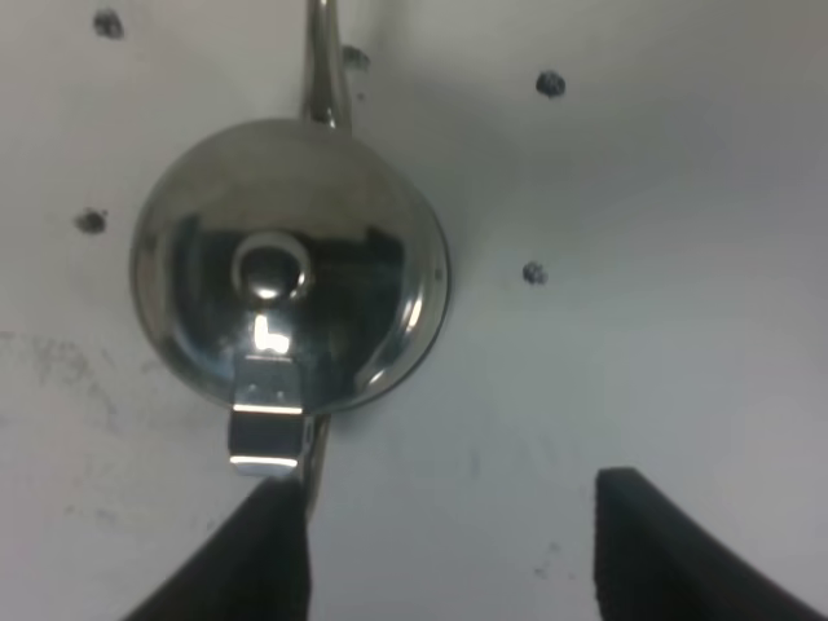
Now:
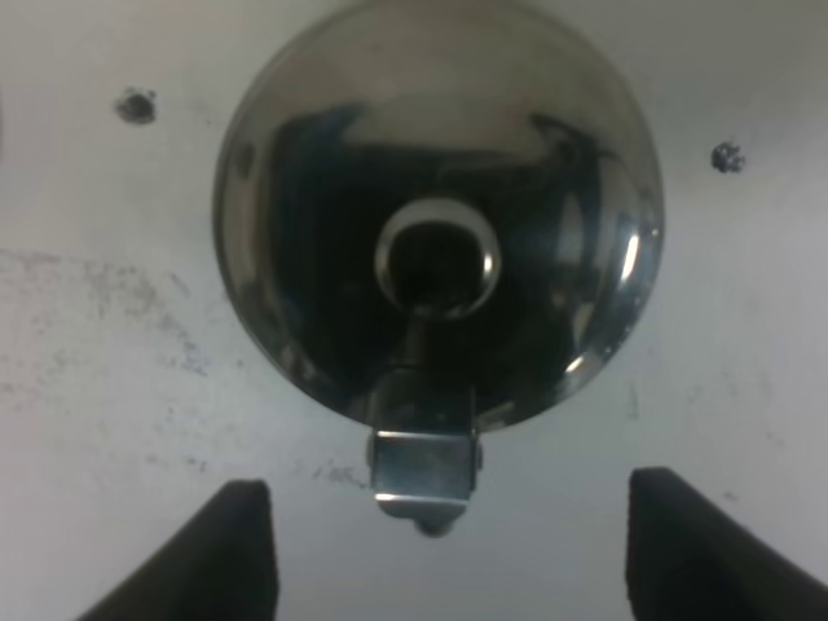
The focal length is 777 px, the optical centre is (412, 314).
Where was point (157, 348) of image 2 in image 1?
[83, 411]
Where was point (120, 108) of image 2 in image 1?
[80, 222]
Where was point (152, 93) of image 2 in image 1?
[104, 212]
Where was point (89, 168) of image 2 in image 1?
[48, 265]
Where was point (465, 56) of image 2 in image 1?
[298, 155]
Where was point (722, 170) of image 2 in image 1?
[531, 281]
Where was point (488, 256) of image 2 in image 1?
[304, 269]
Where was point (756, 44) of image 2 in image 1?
[547, 193]
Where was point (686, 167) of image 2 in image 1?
[503, 278]
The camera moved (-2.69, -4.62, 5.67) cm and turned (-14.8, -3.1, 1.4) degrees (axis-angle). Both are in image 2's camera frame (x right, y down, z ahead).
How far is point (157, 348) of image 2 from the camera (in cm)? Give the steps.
Same point in image 1: (83, 411)
Lens distortion: small
Without the rotation = (83, 411) rotated by (14.8, 3.1, -1.4) degrees = (132, 217)
Disparity in y = 217 - 348 = -131 px
Pixels from centre = 217 - 314 = -97 px
Depth = (focal length * move down - pixels from centre * move ahead) / disparity = (777 * (-4.62) - (-97) * 5.67) / (-131) = (-3589.74 - (-549.99)) / (-131) = -3039.75 / (-131) = 23.2 cm
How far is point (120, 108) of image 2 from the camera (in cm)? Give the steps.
Same point in image 1: (80, 222)
Lens distortion: small
Without the rotation = (80, 222) rotated by (14.8, 3.1, -1.4) degrees = (104, 20)
Disparity in y = 20 - 108 = -88 px
Pixels from centre = 20 - 314 = -294 px
Depth = (focal length * move down - pixels from centre * move ahead) / disparity = (777 * (-4.62) - (-294) * 5.67) / (-88) = (-3589.74 - (-1666.98)) / (-88) = -1922.76 / (-88) = 21.8 cm
